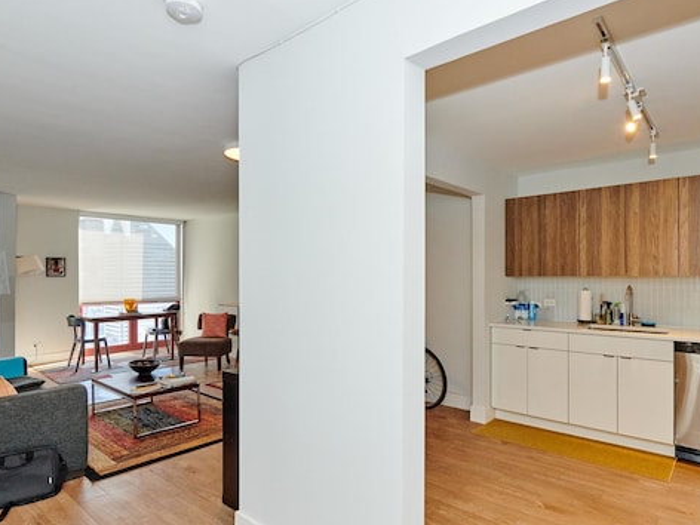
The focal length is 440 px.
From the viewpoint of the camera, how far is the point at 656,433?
3.14 meters

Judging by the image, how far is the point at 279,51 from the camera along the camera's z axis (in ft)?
7.03

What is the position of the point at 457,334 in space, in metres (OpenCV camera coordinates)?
(1.16, 0.77, 4.62)

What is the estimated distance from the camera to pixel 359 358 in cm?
175

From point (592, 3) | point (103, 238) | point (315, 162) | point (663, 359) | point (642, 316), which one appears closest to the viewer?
point (592, 3)

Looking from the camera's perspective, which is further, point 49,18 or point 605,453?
point 605,453

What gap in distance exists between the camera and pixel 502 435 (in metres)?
3.70

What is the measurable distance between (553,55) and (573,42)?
127mm

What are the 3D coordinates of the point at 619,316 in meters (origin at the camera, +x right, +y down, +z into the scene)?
(2.46, 0.49, 3.82)

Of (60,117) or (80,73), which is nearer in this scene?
(80,73)

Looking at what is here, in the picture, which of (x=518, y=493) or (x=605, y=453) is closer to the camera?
(x=518, y=493)

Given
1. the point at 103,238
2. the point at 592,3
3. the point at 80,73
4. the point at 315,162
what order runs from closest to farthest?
the point at 592,3, the point at 315,162, the point at 80,73, the point at 103,238

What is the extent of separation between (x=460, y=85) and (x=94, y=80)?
203 cm

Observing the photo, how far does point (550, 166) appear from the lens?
4163 mm

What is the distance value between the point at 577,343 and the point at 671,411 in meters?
0.80

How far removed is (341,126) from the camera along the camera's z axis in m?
1.84

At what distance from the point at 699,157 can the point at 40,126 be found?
5.11 metres

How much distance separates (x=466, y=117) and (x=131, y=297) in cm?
710

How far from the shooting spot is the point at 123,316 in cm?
675

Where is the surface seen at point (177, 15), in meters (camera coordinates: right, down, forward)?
(-0.69, -0.99, 1.89)

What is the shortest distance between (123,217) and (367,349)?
747 centimetres

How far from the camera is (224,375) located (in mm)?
2661

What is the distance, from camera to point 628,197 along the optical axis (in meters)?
3.61
